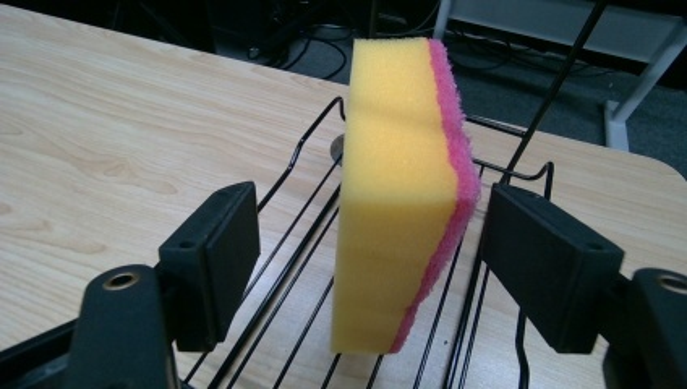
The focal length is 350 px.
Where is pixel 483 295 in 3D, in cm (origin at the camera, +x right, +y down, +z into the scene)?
(8.5, 6.0, 21.0)

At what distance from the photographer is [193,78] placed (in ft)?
1.167

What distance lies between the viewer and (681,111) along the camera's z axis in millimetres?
1431

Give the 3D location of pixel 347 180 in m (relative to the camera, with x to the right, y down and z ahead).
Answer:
(0.001, -0.003, 0.080)

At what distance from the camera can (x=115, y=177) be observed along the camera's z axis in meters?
0.266

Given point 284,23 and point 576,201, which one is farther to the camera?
point 284,23

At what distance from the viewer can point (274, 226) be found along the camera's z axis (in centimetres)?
24.0

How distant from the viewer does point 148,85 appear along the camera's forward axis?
0.346m

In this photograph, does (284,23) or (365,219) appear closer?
(365,219)

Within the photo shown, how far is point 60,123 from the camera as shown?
30.6 centimetres

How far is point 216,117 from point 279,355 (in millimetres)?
218

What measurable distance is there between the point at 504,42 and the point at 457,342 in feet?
6.200

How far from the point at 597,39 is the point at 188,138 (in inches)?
58.42

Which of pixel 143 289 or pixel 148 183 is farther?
pixel 148 183

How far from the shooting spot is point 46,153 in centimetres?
28.1

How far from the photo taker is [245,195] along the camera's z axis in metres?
0.094

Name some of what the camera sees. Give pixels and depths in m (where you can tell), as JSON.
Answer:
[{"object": "black wire rack", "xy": [295, 158]}, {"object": "yellow sponge", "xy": [397, 195], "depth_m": 0.076}]

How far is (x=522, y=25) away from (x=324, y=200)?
4.589 feet
